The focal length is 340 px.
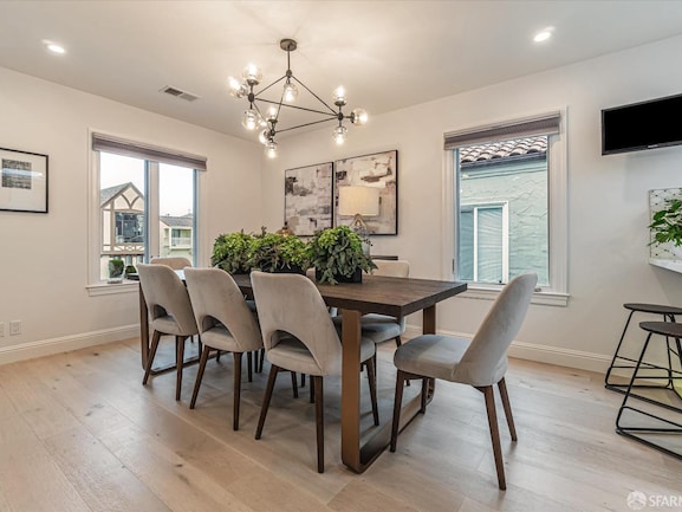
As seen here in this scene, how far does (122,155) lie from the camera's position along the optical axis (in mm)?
3628

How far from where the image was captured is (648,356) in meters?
2.74

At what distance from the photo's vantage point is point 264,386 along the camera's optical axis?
2562mm

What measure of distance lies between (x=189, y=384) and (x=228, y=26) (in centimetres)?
259

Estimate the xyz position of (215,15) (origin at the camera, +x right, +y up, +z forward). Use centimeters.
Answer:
(-83, 159, 224)

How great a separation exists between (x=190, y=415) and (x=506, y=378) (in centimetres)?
230

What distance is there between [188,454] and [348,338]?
101 cm

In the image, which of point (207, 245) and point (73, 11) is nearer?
point (73, 11)

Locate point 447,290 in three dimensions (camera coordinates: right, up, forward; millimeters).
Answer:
(574, -186, 1885)

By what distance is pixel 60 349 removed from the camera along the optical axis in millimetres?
3213

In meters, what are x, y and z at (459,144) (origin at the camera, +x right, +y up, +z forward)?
(1.18, 1.12, 3.49)

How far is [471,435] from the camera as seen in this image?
1.90 meters

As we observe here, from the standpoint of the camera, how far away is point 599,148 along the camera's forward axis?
2870 millimetres

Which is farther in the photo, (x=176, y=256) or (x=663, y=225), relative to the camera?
(x=176, y=256)

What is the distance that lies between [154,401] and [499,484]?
6.79 ft

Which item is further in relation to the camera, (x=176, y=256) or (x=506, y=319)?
(x=176, y=256)

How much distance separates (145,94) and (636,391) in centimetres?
490

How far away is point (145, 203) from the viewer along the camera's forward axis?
393cm

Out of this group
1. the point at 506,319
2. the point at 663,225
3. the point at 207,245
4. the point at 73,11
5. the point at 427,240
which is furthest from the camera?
the point at 207,245

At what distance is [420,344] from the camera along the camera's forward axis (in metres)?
1.87

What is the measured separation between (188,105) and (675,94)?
4.31 meters

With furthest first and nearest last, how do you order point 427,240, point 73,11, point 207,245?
point 207,245 → point 427,240 → point 73,11

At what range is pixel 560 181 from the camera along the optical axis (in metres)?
3.05
